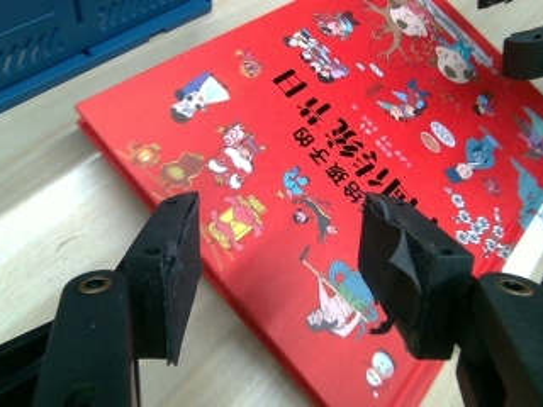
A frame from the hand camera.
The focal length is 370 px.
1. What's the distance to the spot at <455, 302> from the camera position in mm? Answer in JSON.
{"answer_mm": 74}
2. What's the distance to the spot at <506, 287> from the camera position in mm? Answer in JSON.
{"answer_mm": 69}
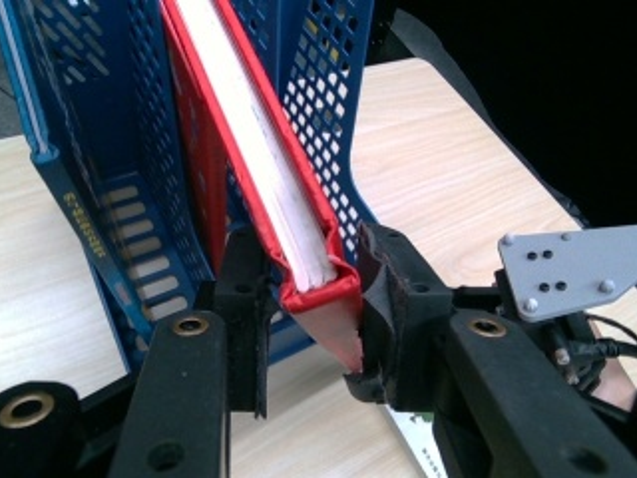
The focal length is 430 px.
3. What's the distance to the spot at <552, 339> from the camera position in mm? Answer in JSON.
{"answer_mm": 226}
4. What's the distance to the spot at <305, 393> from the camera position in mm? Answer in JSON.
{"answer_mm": 402}
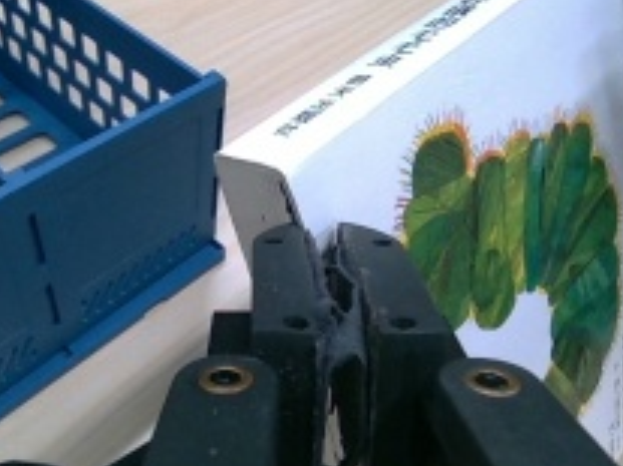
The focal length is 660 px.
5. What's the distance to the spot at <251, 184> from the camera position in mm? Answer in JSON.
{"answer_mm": 105}
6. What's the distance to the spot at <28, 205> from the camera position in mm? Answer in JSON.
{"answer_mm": 191}
